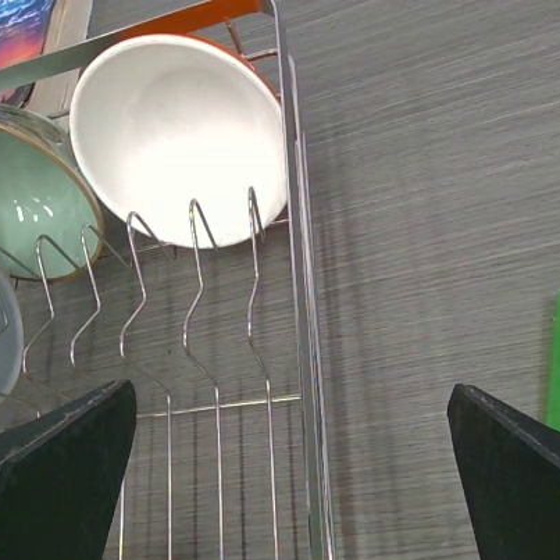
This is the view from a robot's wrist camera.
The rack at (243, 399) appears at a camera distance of 32.4 centimetres.
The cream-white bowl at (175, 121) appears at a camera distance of 27.9 centimetres.
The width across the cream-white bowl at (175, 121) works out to 10.7 centimetres.
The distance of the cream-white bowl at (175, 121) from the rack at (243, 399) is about 15.8 centimetres.
